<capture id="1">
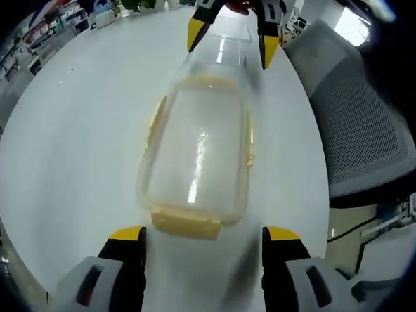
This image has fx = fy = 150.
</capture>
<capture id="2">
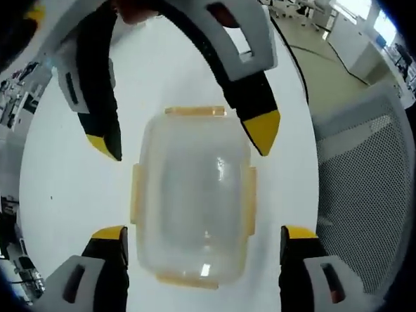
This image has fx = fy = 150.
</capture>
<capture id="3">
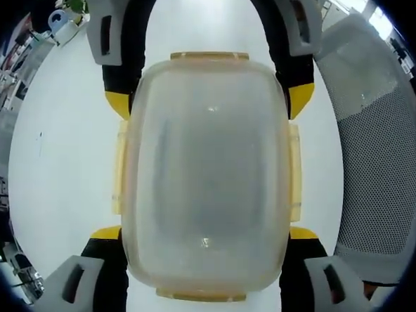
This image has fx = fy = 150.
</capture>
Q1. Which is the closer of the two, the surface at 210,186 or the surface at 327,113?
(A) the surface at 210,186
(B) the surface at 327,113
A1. (A)

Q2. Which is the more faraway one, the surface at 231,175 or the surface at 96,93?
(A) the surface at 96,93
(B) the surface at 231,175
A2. (A)

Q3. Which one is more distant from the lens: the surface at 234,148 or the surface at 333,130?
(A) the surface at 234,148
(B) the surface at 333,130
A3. (B)

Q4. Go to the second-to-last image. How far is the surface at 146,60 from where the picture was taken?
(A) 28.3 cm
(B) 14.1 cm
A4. (A)

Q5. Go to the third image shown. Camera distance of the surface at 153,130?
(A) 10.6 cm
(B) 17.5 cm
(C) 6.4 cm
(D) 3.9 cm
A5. (A)

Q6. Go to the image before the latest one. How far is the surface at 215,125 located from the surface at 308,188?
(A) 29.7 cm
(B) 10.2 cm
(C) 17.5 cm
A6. (C)

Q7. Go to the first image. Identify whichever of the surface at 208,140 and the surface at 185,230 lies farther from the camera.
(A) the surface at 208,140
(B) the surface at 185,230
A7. (A)

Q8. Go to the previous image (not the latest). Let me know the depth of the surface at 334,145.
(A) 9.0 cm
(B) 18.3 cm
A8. (B)

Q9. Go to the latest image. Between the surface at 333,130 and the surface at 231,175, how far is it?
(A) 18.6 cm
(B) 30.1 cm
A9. (A)

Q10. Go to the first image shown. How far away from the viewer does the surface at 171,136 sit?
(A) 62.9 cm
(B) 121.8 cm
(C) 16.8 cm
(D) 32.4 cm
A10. (C)

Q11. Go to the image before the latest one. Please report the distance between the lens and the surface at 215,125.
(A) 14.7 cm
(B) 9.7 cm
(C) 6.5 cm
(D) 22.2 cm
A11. (D)

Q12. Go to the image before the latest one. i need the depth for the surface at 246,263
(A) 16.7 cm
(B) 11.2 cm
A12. (A)

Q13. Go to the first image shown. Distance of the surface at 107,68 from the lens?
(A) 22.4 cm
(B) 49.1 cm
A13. (A)

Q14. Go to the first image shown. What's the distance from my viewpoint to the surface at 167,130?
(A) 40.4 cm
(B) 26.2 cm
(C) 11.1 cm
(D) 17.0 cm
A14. (D)

